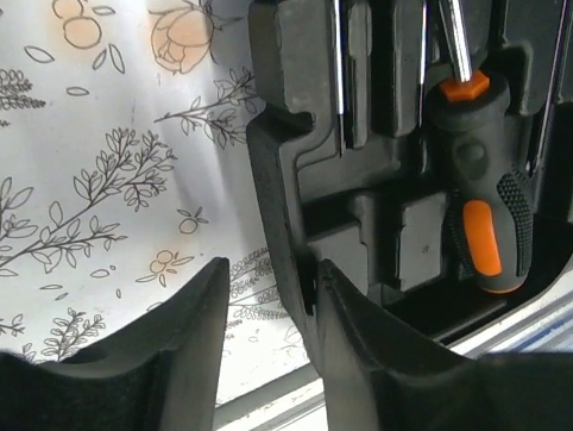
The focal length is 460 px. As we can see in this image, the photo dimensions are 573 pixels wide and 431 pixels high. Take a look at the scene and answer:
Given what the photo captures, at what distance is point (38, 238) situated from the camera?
0.422 ft

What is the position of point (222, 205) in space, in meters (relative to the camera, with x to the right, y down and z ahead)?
(-0.021, -0.003, 0.152)

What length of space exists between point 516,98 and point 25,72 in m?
0.157

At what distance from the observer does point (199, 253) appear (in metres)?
0.155

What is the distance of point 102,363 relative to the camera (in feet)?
0.225

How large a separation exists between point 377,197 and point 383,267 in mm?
31

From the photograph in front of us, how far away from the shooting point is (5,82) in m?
0.111

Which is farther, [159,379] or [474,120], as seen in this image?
[474,120]

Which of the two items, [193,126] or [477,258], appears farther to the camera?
[477,258]

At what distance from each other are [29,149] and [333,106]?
8.0 centimetres

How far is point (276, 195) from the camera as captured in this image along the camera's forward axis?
13.0cm

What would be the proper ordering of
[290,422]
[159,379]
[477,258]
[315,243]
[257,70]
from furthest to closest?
1. [290,422]
2. [477,258]
3. [315,243]
4. [257,70]
5. [159,379]

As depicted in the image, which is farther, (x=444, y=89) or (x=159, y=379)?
(x=444, y=89)

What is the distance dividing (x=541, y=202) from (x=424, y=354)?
0.164m

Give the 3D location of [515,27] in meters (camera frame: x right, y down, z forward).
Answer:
(0.074, -0.061, 0.148)

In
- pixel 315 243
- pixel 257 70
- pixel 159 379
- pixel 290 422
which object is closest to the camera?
pixel 159 379

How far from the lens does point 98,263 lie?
5.50 inches

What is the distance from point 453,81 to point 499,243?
0.064 m

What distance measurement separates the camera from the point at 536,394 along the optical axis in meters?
0.033

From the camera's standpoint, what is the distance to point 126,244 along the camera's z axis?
0.465 ft

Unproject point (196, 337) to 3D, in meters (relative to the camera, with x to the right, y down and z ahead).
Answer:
(-0.017, 0.023, 0.085)

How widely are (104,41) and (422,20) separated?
0.088 metres

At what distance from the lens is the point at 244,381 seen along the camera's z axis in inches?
7.41
